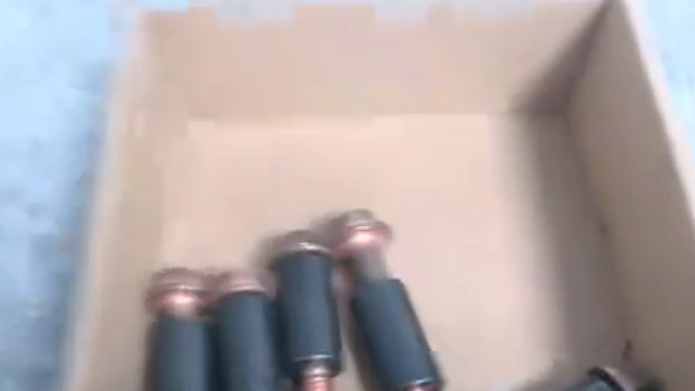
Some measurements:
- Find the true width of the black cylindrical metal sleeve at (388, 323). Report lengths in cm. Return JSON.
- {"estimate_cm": 1.7}
